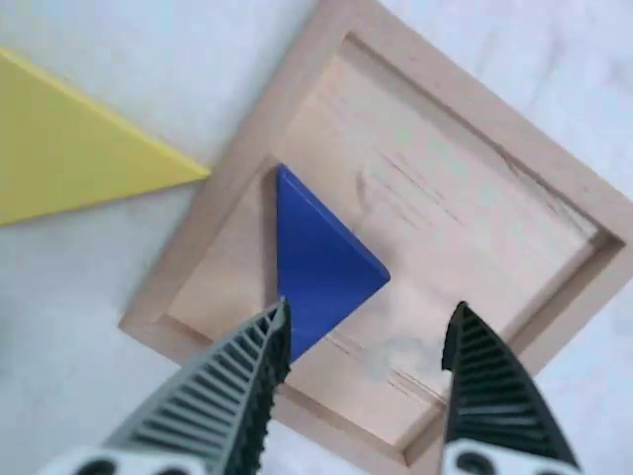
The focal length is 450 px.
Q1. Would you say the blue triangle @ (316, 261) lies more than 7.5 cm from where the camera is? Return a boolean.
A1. True

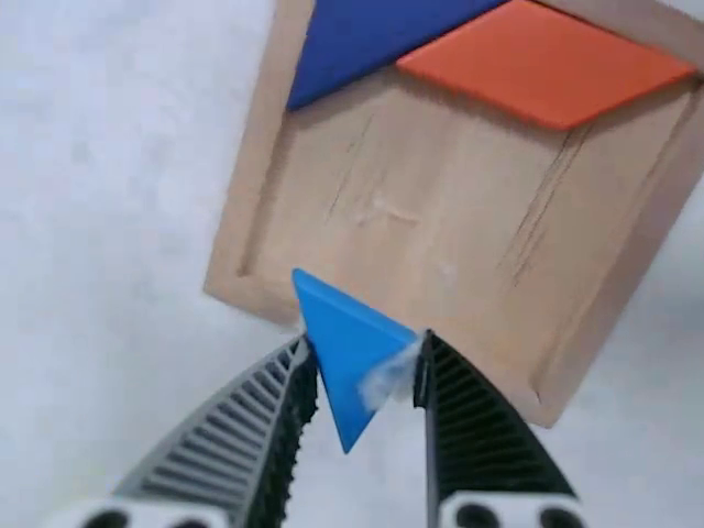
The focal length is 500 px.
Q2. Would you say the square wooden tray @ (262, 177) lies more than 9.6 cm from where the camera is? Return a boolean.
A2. True

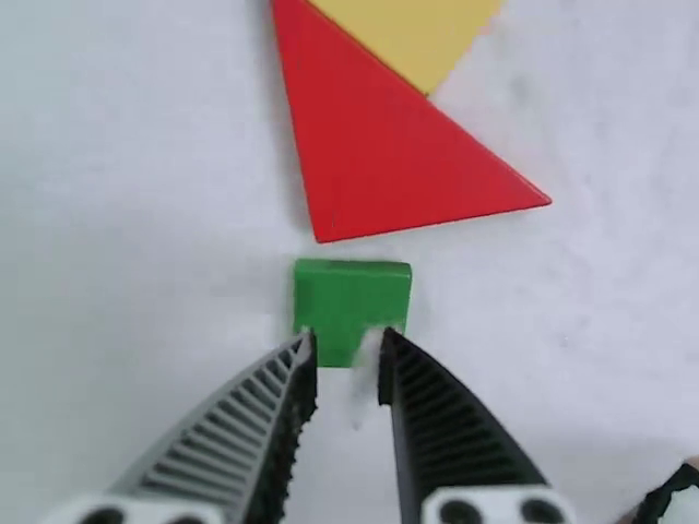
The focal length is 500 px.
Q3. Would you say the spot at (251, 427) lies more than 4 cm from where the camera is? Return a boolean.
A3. True

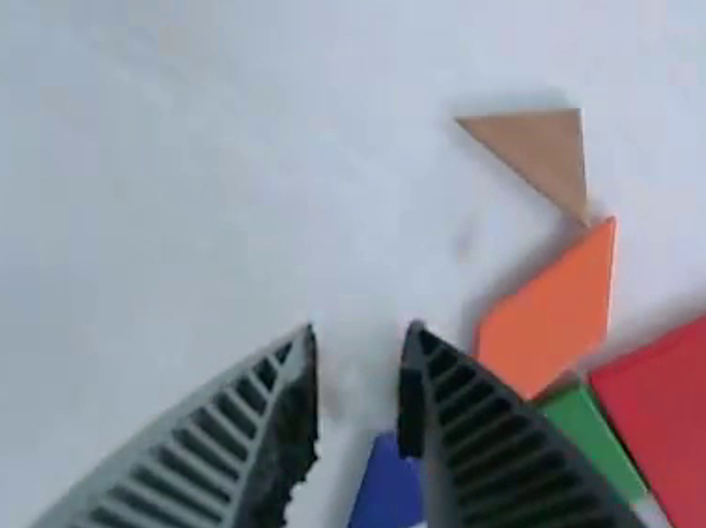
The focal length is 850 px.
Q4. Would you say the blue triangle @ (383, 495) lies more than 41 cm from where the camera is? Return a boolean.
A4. False

